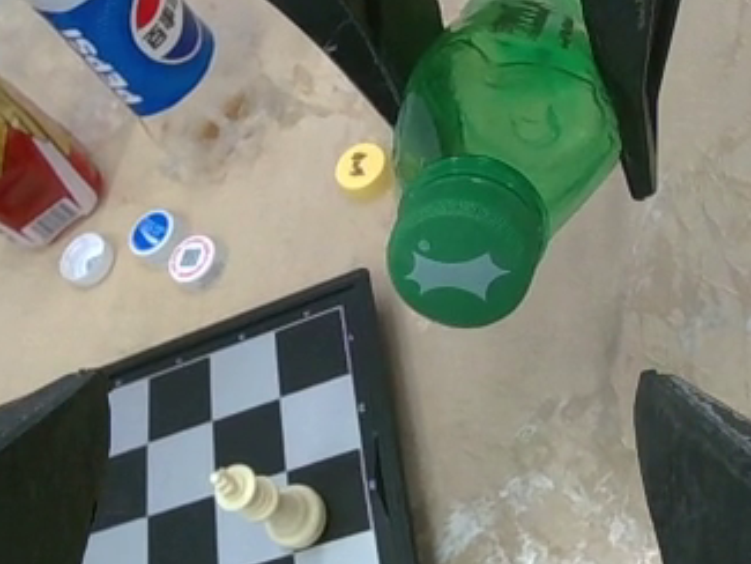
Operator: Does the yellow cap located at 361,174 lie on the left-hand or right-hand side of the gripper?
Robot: left
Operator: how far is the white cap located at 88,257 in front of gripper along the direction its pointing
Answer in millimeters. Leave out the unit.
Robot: 266
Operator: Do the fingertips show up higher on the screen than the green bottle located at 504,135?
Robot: no
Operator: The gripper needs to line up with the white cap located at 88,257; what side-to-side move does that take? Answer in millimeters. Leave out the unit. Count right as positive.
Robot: -181
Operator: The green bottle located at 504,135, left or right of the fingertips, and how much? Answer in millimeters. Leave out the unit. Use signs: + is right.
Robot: 28
